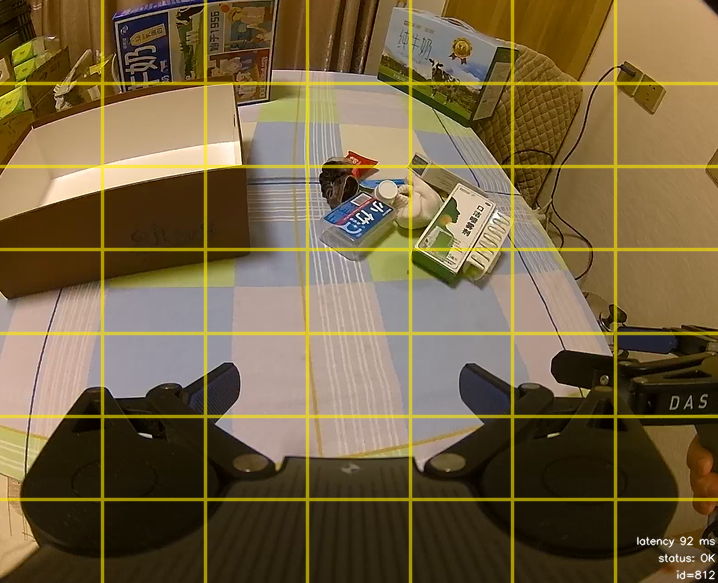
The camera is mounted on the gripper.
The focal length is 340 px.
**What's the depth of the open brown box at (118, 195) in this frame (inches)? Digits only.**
8.8

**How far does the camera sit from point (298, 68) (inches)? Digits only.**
55.8

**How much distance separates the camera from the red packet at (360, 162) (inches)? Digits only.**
17.9

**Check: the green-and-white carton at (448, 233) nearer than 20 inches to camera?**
Yes

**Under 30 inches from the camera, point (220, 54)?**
Yes

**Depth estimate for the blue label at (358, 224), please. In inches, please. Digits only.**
14.5

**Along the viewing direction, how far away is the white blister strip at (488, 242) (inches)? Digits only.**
14.7

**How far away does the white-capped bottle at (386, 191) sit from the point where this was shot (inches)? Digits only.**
15.6

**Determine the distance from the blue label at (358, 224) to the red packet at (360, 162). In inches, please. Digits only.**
5.5

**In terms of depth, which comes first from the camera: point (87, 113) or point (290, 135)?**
point (87, 113)

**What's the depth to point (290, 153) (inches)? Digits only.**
18.7

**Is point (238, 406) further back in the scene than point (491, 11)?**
No

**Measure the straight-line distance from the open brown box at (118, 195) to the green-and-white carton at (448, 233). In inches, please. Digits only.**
13.4

